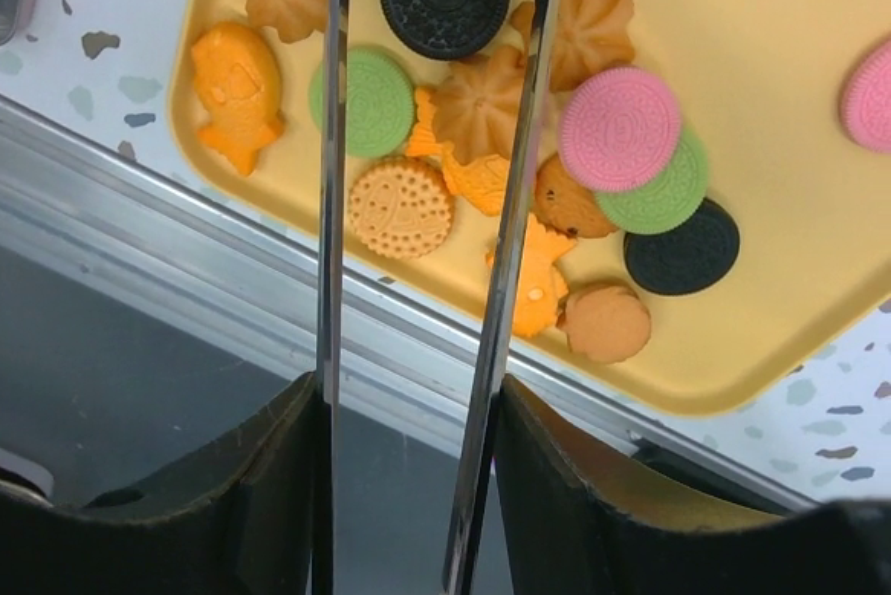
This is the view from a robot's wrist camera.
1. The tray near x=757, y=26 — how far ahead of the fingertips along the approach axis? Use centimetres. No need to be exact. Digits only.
13
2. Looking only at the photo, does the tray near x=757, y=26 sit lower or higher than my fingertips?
higher
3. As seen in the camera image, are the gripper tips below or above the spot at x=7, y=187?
below
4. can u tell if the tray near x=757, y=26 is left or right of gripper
right
